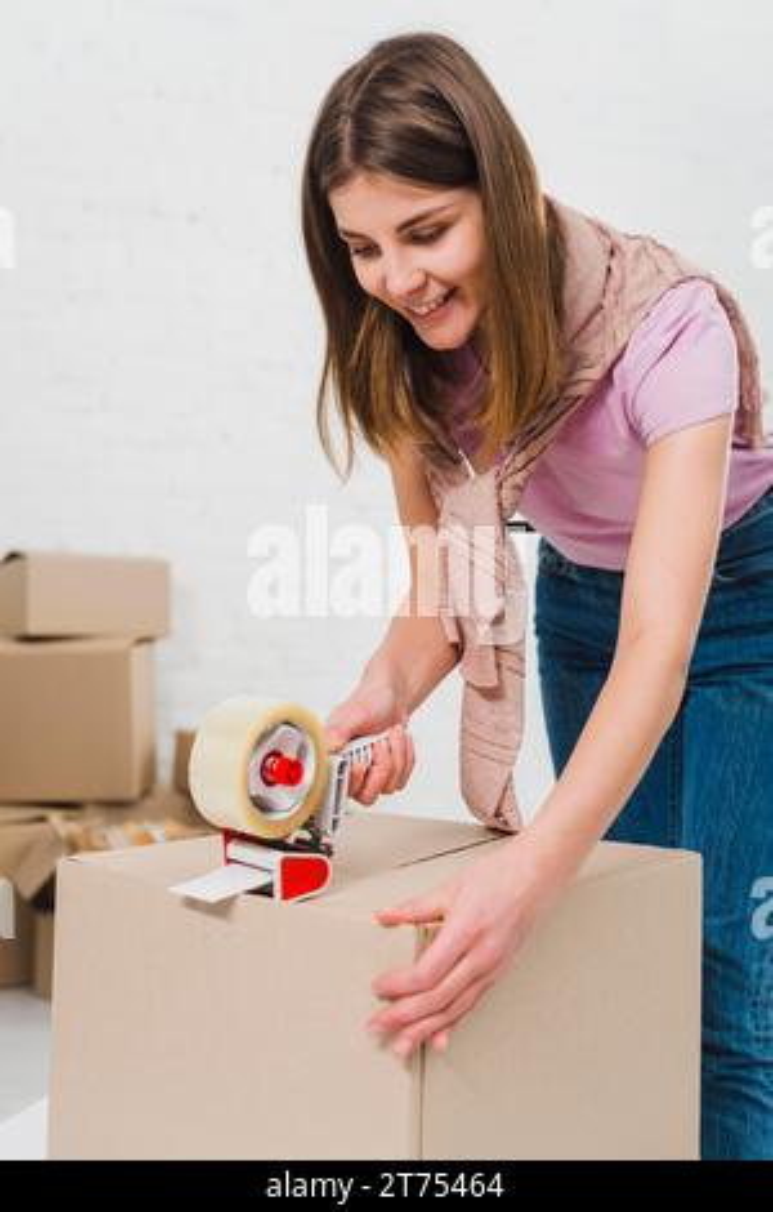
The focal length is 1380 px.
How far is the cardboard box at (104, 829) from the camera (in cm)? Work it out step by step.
Edge pixels: (0, 857), (211, 830)
Physical size ≈ 35.9 cm
Size in pixels = √((211 - 0)² + (857 - 830)²) = 213 px
Depth = focal length · physical size / size in pixels = 1380 · 35.9 / 213 = 232.6 cm
